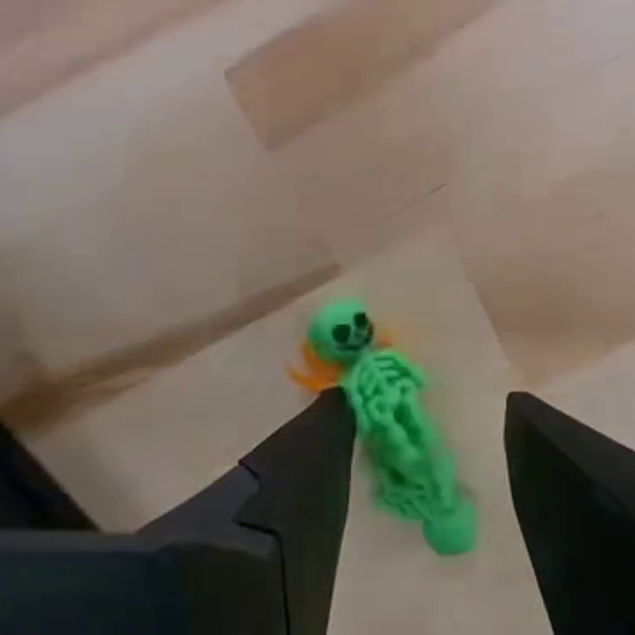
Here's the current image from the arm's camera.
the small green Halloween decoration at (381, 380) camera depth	11.7 cm
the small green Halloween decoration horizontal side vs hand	left
